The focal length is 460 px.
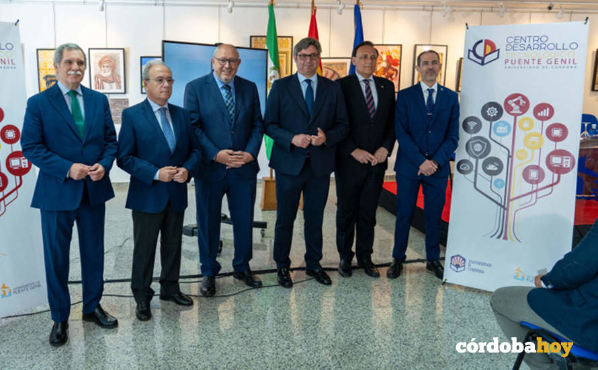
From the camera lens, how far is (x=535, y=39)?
3.34 metres

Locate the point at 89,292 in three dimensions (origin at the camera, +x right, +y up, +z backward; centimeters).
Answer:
(-139, -72, -307)

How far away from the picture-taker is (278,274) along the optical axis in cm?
388

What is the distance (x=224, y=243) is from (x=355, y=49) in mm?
2536

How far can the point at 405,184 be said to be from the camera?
3902mm

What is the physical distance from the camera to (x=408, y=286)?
3.84 meters

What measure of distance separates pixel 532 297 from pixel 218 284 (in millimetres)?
2535

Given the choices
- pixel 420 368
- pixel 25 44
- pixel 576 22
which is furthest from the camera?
pixel 25 44

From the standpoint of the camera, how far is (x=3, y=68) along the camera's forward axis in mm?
2939

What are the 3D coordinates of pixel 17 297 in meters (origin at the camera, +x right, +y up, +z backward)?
(-1.91, -0.76, -3.14)

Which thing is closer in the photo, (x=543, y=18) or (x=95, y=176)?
(x=95, y=176)

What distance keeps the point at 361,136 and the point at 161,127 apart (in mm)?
1629

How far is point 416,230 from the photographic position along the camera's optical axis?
5.58 m

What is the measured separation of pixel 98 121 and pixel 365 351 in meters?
2.18

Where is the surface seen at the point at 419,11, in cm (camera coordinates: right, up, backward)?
(215, 310, -825)

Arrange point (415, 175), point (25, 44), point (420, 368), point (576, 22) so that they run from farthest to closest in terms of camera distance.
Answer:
1. point (25, 44)
2. point (415, 175)
3. point (576, 22)
4. point (420, 368)

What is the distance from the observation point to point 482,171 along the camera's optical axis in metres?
3.64

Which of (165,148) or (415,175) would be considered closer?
(165,148)

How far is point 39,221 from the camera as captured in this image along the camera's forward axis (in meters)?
3.19

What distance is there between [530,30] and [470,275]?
191cm

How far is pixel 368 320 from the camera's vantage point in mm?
3248

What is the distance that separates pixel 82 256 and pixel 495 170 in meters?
3.04

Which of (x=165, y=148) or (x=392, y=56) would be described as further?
(x=392, y=56)
